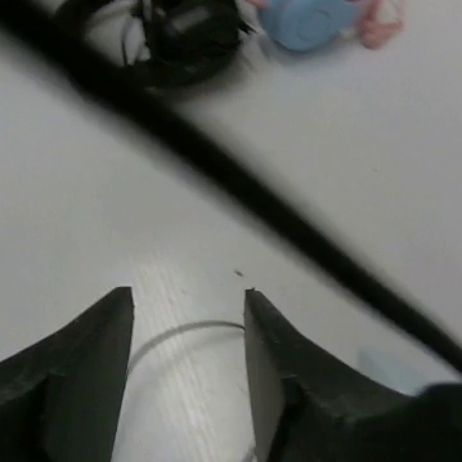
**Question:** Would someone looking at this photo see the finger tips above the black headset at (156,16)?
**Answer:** No.

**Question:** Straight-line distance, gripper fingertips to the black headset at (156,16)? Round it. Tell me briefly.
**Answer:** Measured at the fingertips, my distance to the black headset at (156,16) is 15in.

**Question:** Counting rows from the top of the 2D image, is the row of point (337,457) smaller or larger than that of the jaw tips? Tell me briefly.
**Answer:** The row number is larger for point (337,457).

